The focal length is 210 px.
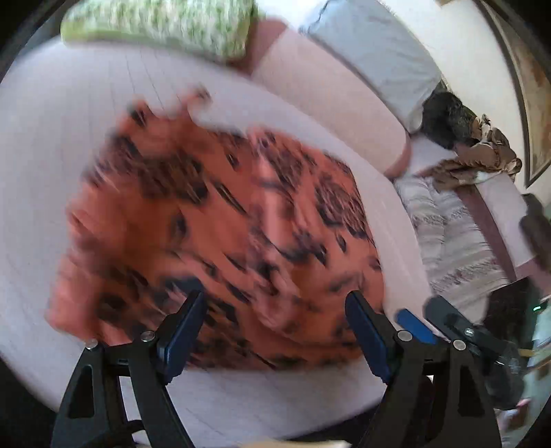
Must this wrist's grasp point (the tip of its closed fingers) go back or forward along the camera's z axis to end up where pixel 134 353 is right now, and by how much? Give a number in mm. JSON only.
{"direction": "back", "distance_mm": 76}

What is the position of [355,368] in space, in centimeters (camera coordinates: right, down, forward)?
(8.8, 14.5, 18.8)

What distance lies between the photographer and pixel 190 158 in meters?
0.179

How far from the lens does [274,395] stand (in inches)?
5.10

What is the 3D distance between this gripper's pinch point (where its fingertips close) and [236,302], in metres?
0.027

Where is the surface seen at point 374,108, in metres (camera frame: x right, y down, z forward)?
(0.308, -0.396, 0.515)

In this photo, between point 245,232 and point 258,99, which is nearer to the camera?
point 245,232

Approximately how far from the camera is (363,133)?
0.540 metres

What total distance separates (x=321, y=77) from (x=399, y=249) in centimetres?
47.7

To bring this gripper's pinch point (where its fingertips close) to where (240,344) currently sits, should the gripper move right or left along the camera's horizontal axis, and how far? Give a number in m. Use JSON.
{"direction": "left", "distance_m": 0.023}

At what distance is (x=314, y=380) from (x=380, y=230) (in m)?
0.338

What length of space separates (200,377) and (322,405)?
116mm

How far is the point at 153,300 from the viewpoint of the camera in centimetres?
11.1

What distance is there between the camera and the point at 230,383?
0.389 feet

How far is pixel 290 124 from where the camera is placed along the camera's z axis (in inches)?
15.38

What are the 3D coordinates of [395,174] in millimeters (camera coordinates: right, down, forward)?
(438, -226, 662)

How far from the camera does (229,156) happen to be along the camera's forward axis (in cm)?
21.9

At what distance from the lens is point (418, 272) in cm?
47.1

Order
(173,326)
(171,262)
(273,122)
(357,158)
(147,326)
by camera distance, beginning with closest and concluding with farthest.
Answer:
(173,326) → (147,326) → (171,262) → (273,122) → (357,158)

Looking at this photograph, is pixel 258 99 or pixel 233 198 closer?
pixel 233 198

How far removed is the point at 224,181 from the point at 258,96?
1.066ft

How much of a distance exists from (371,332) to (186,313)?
80 millimetres

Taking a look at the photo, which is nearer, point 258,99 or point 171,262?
point 171,262

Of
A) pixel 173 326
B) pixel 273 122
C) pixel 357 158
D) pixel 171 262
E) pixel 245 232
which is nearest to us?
pixel 173 326

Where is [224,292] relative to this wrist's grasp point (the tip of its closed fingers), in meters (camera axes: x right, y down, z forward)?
(-0.033, 0.001, 0.001)

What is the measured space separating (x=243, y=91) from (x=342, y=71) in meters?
0.312

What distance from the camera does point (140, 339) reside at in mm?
63
